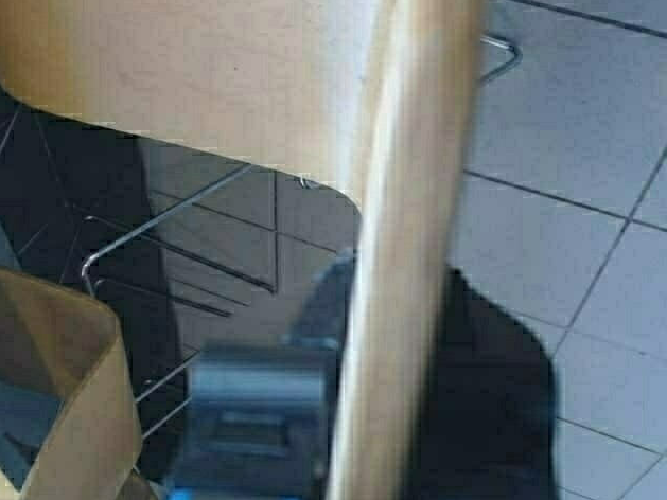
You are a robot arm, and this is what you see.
Find the distance between pixel <158, 233> and the camera. In metres, please.
Answer: About 1.44 m.
Estimate the camera's range to pixel <48, 249>. In metres, please.
Answer: About 1.59 m.
As seen in the photo, which lies farther from the camera: pixel <504, 168> or pixel <207, 161>?
Answer: Pixel <207, 161>.
